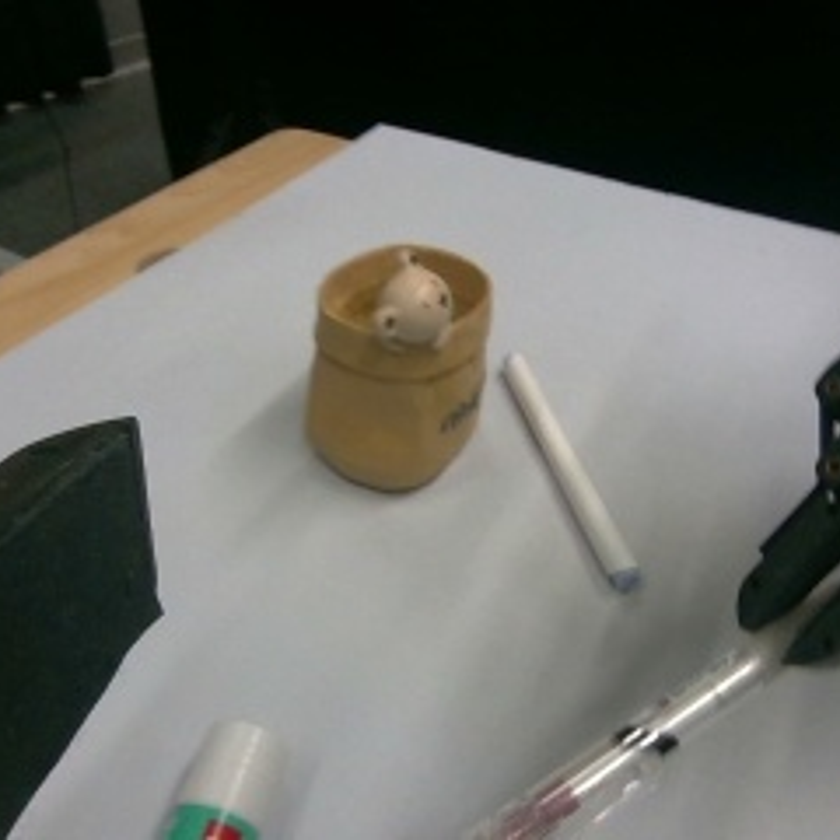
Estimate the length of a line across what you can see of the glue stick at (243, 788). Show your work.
Physical span ~ 2.7 cm
Opposite edges: (186, 774), (278, 797)
Span in pixels = sqrt((278 - 186)**2 + (797 - 774)**2) = 95 px
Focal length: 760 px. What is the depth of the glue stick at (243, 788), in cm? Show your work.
Depth = focal length * physical span / span in pixels = 760 * 2.7 / 95 = 21.6 cm
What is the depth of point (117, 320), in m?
0.416
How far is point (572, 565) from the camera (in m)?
0.307
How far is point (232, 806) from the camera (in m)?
0.206
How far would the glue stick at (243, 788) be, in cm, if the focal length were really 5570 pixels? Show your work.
Depth = focal length * physical span / span in pixels = 5570 * 2.7 / 95 = 158.3 cm
